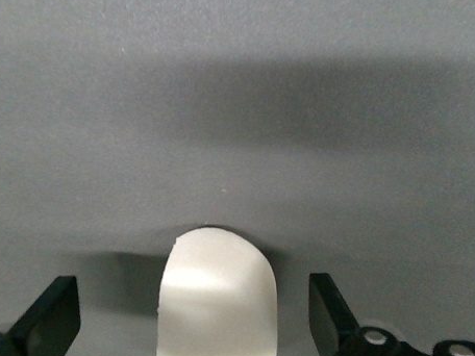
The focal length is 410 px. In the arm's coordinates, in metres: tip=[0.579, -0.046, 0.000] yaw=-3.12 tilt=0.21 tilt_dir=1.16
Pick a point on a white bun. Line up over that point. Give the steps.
White bun: at (215, 311)
Going straight down, the gripper lands at: (195, 301)
Gap right in the image ≈ 0.011 m
Gap up in the image ≈ 0.015 m (measured in the arm's xy plane; from this camera angle, the point appears below the landing spot)
Image right, in the arm's axes = (cos(yaw), sin(yaw)) = (cos(-3.12), sin(-3.12)) = (-1.000, -0.022)
Image up, in the arm's axes = (-sin(yaw), cos(yaw)) = (0.022, -1.000)
Move = gap right × image right + gap up × image up = 0.011 × (-1.000, -0.022) + 0.015 × (0.022, -1.000) = (-0.011, -0.015) m
Target = tip + move = (0.579, -0.046) + (-0.011, -0.015) = (0.568, -0.061) m
Length of the move = √((-0.011)² + (-0.015)²) = 0.019 m
Lined up before the move (within 0.02 m)? 0.019 < 0.02, so yes
